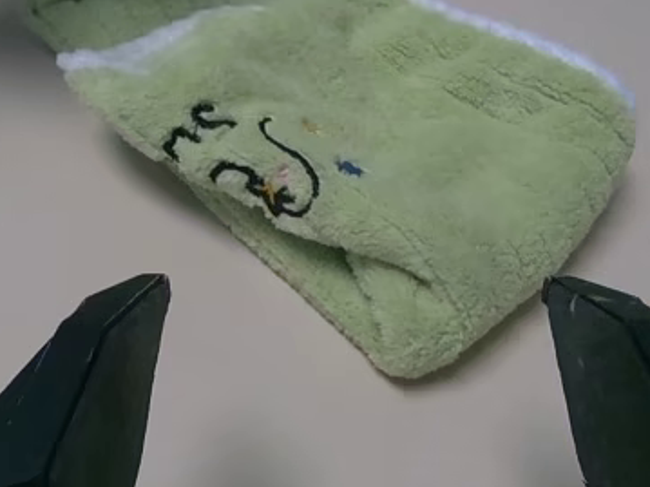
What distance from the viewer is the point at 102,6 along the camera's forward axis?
10.46 inches

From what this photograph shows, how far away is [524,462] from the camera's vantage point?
0.589 feet

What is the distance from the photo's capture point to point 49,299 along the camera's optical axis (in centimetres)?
18.9

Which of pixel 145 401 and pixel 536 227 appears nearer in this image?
pixel 145 401

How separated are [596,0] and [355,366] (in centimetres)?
23.8

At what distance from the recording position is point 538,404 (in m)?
0.191

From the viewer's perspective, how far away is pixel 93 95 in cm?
19.6

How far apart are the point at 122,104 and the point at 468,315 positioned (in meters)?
0.108

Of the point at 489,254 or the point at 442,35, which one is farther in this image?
the point at 442,35

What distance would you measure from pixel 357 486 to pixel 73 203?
4.61 inches

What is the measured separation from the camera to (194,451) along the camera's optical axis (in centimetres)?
16.8

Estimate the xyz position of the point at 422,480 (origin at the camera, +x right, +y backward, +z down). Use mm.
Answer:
(23, -172, 57)

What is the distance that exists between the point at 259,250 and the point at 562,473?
97mm

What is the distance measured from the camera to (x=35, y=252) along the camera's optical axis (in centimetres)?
19.8

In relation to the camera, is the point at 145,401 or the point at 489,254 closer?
the point at 145,401

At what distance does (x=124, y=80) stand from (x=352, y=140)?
67 mm

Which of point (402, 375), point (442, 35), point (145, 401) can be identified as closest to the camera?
point (145, 401)

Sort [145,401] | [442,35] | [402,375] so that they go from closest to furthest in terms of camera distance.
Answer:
[145,401] → [402,375] → [442,35]

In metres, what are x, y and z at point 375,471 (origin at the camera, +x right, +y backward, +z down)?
(0.012, -0.172, 0.055)

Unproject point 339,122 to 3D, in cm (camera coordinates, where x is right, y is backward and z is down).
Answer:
(0.4, -21.1, -3.5)

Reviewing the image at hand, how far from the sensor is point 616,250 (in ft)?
0.762

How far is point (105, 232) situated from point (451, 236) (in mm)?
99

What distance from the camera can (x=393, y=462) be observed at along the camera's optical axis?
0.571 feet
